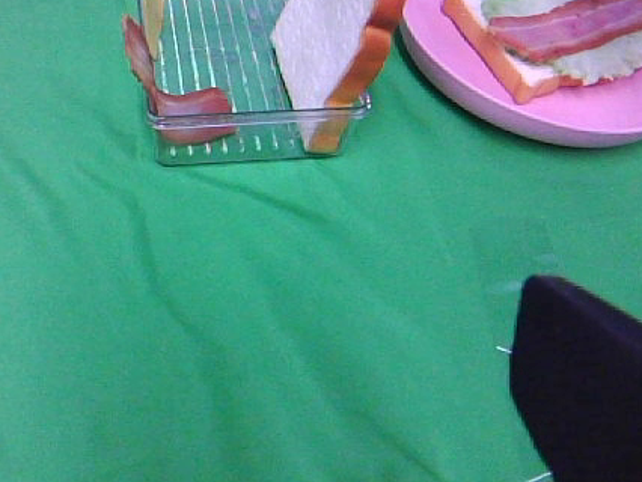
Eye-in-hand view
Query: To aim the TCP right at the green cloth at (243,344), is that up or down in the image?
[1] down
[2] up
Result: 1
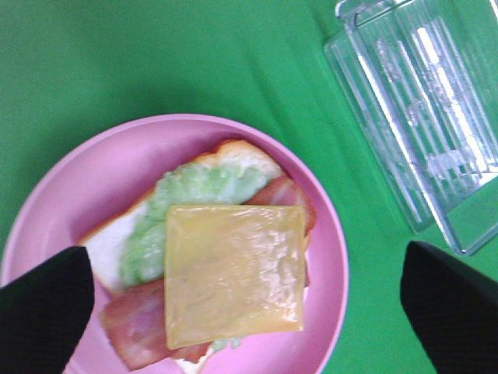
Query: To aim the TCP right at the green cloth at (89,66), is that up or down in the image?
[1] up
[2] down
Result: 1
